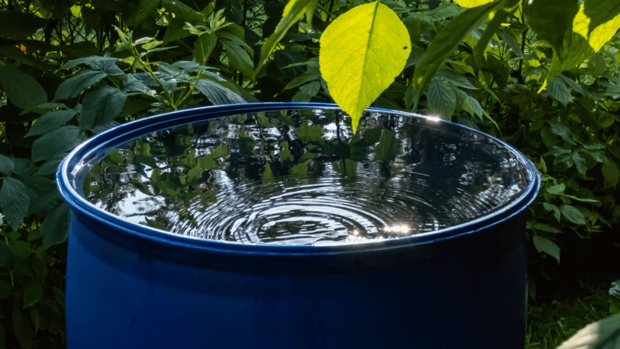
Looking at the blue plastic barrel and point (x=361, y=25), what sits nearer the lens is point (x=361, y=25).
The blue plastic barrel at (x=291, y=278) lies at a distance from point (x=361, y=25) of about 35.7 centimeters.
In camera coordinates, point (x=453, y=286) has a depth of 88.9 centimeters.
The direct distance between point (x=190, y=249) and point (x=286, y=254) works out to 10.4 centimeters.
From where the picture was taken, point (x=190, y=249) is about 84.2 centimeters away.
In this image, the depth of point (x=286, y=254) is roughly 83.5 centimeters.
